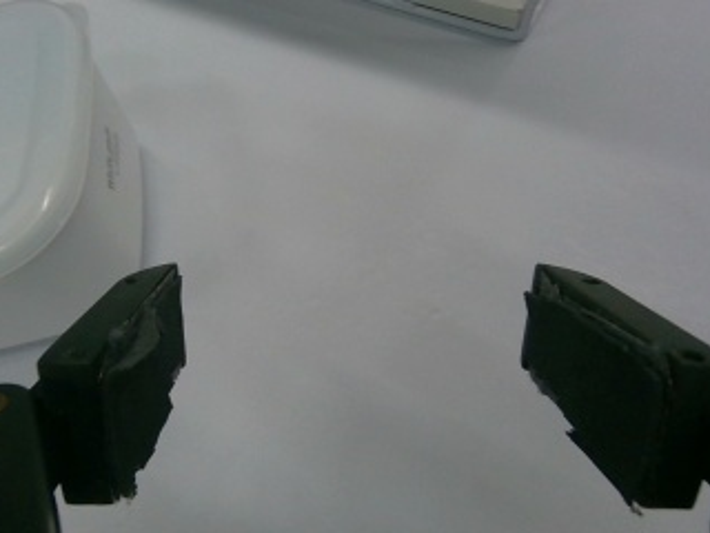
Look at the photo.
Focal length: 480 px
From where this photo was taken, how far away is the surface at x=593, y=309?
8.4 centimetres
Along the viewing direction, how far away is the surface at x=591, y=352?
8.2 centimetres
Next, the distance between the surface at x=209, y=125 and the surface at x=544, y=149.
14.6 centimetres
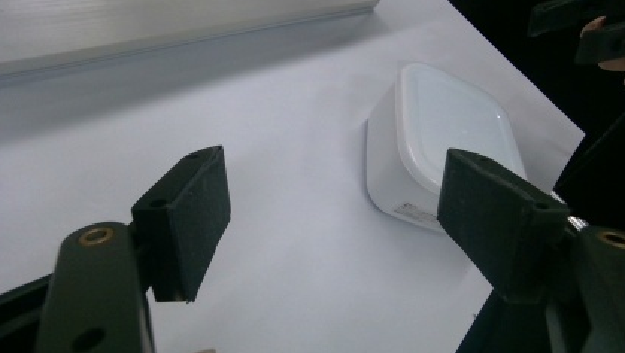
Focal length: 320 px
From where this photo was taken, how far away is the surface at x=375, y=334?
20.8 centimetres
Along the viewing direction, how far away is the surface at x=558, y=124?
46.4 centimetres
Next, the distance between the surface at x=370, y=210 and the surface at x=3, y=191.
22.6 centimetres
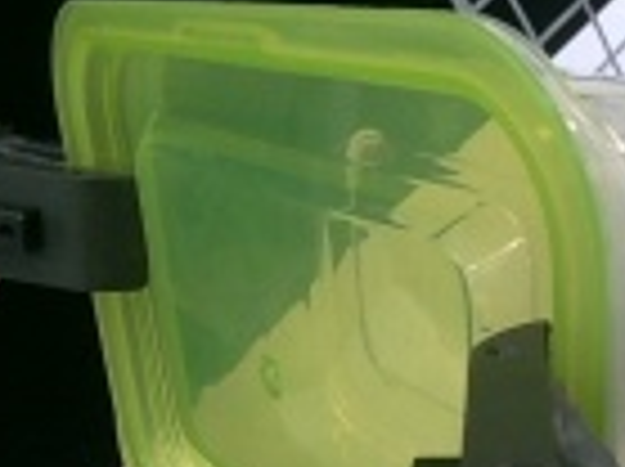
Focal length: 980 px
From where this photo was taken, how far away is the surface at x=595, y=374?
8.8 centimetres
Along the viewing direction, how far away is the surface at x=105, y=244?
21.1 centimetres
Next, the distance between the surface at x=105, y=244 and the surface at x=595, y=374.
13.9 centimetres
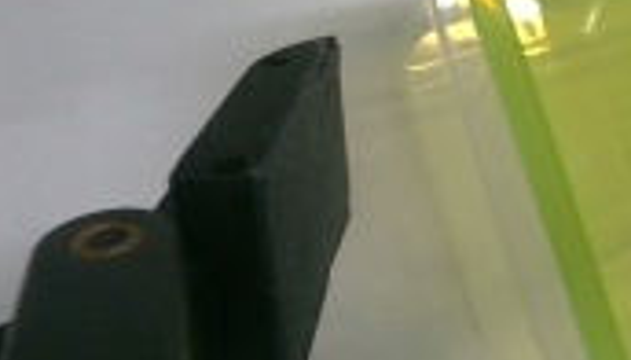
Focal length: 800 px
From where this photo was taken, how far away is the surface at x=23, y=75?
13.7 centimetres
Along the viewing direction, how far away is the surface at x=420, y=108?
16.5 centimetres
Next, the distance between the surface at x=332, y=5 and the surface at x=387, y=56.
1.5 centimetres
